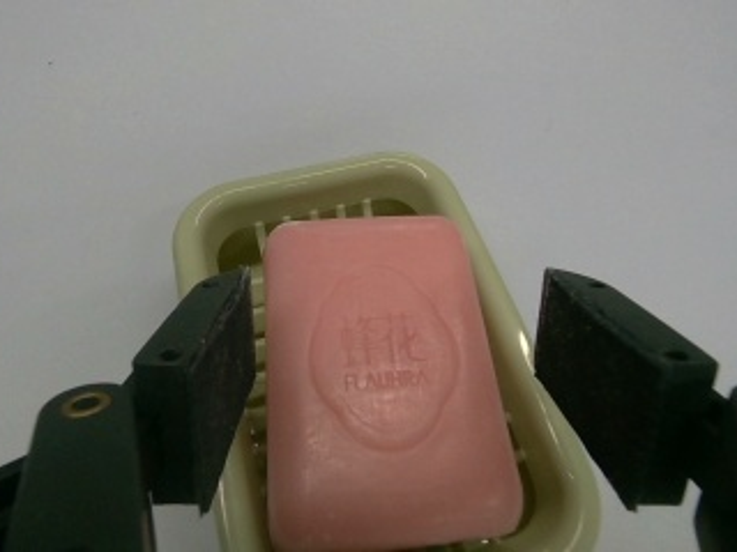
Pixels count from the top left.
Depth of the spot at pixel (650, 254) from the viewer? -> I'd estimate 18.4 centimetres.
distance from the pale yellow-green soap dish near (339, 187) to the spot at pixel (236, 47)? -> Around 11.0 centimetres.
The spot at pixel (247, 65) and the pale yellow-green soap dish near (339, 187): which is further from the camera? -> The spot at pixel (247, 65), I'd say.
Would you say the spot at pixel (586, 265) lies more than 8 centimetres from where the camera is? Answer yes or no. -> Yes.
